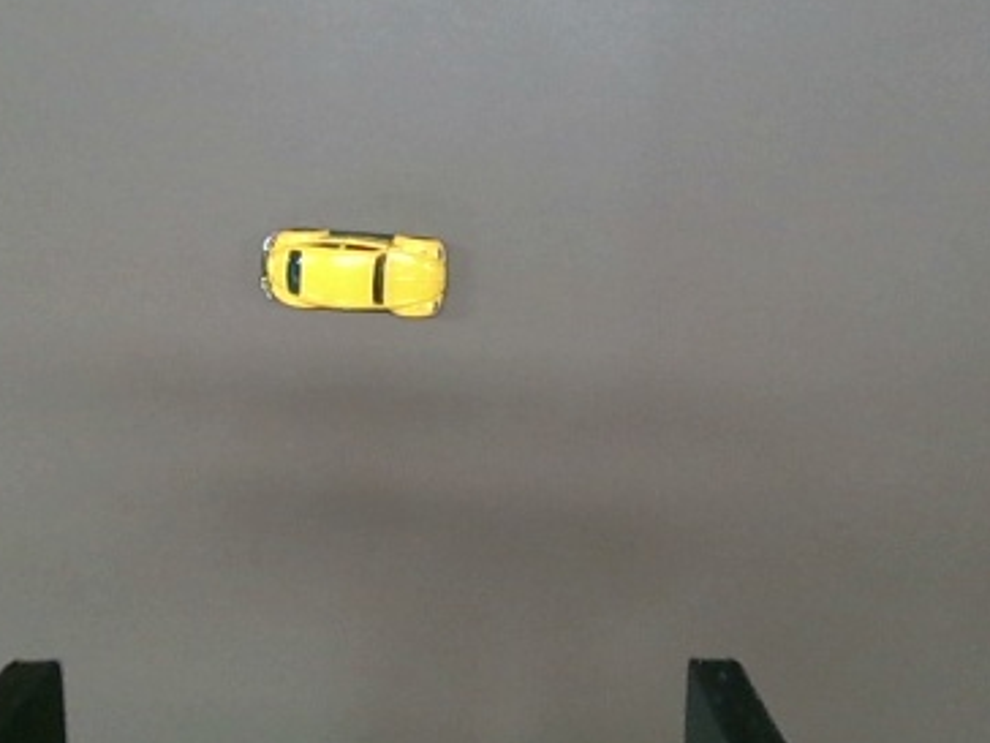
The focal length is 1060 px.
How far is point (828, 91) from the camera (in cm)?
61.5
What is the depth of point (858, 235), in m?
0.630
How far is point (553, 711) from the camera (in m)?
0.691
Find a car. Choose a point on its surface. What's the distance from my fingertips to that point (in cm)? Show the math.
Where the fingertips would meet: pixel (380, 683), depth ≈ 16.4 cm
Car: pixel (314, 265), depth ≈ 61.0 cm
Ahead = object depth − fingertip depth = 61.0 − 16.4 = 44.6 cm
Right of the fingertips ≈ -6.6 cm
Down from the fingertips ≈ -7.3 cm
Straight-line distance = √(ahead² + right² + down²) = √(44.6² + (-6.6)² + (-7.3)²) = 45.7 cm
